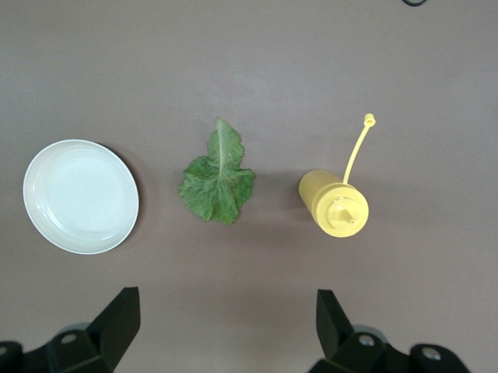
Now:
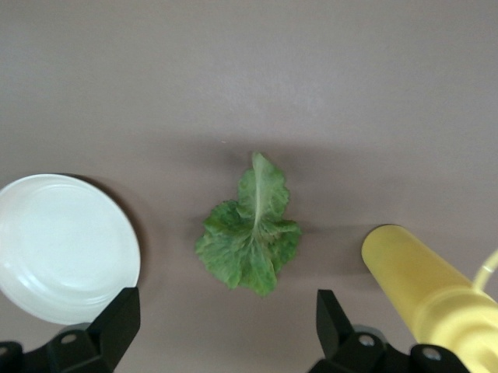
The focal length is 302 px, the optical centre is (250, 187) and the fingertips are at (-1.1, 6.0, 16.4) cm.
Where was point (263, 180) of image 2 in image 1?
[224, 137]
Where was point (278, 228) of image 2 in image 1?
[236, 172]
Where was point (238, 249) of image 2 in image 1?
[209, 189]
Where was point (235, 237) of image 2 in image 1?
[206, 180]
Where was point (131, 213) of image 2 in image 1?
[132, 168]
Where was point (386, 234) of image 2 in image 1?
[315, 176]
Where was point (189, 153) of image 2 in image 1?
[172, 123]
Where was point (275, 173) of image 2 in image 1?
[232, 132]
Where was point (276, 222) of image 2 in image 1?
[235, 169]
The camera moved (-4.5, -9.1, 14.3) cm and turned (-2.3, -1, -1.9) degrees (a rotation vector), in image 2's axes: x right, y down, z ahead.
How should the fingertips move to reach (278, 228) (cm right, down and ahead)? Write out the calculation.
Same point in image 1: (236, 172)
Lens distortion: small
Without the rotation = (236, 172) rotated by (2.3, 1, 1.9) degrees = (242, 159)
Parallax in y = 159 - 228 = -69 px
Pixels from centre = 159 - 187 = -28 px
Depth = (focal length * move down - pixels from centre * move ahead) / parallax = (302 * (-9.1) - (-28) * 14.3) / (-69) = (-2748.2 - (-400.4)) / (-69) = -2347.8 / (-69) = 34.0 cm
Right of the camera = (x - centre x) * depth / focal length = (278 - 250) * 34.0 / 302 = 3.2 cm
Down from the camera = (y - centre y) * depth / focal length = (228 - 187) * 34.0 / 302 = 4.6 cm
Offset = (right, down, depth) - fingertips = (3.2, 4.6, 34.0) - (-1.1, 6.0, 16.4) = (4.3, -1.4, 17.6) cm
Between the fingers? no
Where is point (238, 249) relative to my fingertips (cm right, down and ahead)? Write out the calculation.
Same point in image 1: (209, 189)
Lens distortion: small
Without the rotation = (209, 189) rotated by (2.3, 1, 1.9) degrees = (214, 176)
Parallax in y = 176 - 249 = -73 px
Pixels from centre = 176 - 187 = -11 px
Depth = (focal length * move down - pixels from centre * move ahead) / parallax = (302 * (-9.1) - (-11) * 14.3) / (-73) = (-2748.2 - (-157.3)) / (-73) = -2590.9 / (-73) = 35.5 cm
Right of the camera = (x - centre x) * depth / focal length = (238 - 250) * 35.5 / 302 = -1.4 cm
Down from the camera = (y - centre y) * depth / focal length = (249 - 187) * 35.5 / 302 = 7.3 cm
Offset = (right, down, depth) - fingertips = (-1.4, 7.3, 35.5) - (-1.1, 6.0, 16.4) = (-0.3, 1.3, 19.1) cm
Between the fingers? no
